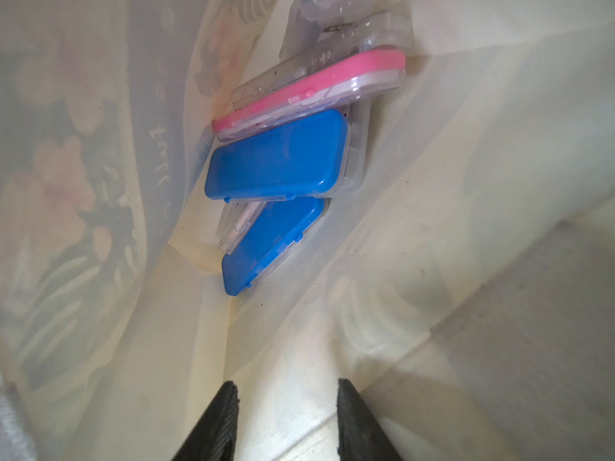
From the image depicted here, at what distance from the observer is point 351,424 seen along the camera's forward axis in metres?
0.072

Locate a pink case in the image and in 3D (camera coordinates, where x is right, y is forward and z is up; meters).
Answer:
[309,92], at (0.000, 0.154, 0.074)

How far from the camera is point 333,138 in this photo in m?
0.151

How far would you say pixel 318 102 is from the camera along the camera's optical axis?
0.508 ft

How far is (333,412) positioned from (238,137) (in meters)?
0.188

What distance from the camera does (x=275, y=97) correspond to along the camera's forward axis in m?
0.170

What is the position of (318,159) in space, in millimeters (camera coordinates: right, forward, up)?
(6, 155, 39)

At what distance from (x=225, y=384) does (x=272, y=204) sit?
15.3cm

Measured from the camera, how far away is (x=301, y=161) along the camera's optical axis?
0.164 metres

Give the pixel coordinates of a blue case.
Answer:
[273,247]

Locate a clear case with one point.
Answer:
(345, 24)

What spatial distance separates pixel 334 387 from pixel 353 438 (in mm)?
40

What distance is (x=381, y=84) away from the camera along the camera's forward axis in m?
0.133

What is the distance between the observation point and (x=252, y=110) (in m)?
0.190

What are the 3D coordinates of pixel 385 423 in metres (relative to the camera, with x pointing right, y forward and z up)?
(0.028, 0.094, -0.065)

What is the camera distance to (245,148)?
8.10 inches
